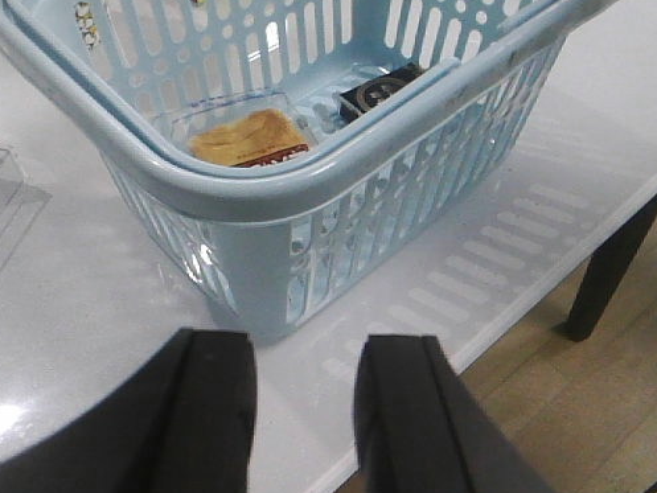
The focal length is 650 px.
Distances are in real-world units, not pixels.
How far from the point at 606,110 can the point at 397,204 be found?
0.267 metres

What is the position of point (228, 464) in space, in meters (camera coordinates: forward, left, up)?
(0.080, 0.012, -0.027)

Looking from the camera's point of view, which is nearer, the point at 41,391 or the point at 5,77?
the point at 41,391

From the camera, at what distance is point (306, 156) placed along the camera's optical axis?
0.255 meters

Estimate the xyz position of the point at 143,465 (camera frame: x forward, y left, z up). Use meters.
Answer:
(0.076, 0.022, -0.026)

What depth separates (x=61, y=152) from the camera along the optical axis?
0.506 metres

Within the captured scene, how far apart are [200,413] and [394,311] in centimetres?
34.3

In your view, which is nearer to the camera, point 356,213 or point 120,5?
point 356,213

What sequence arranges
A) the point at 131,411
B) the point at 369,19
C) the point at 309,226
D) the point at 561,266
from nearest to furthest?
the point at 131,411
the point at 309,226
the point at 561,266
the point at 369,19

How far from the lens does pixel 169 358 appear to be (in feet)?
0.344

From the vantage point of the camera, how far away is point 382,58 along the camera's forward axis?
0.553 meters

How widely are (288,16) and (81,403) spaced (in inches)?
12.25

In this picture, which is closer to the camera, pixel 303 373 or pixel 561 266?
pixel 303 373

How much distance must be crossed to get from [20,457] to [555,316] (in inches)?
53.48

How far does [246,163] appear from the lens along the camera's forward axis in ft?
1.373

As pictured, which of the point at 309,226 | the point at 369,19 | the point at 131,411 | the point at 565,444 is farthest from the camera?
the point at 565,444

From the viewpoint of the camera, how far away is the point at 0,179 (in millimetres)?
488

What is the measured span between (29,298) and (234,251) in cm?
19.6

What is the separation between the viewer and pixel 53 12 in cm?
34.7

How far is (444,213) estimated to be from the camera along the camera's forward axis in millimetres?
472

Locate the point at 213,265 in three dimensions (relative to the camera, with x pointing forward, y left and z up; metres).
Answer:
(0.349, 0.062, -0.010)

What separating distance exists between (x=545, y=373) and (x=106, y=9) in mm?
1105

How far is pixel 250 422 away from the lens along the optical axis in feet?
0.336
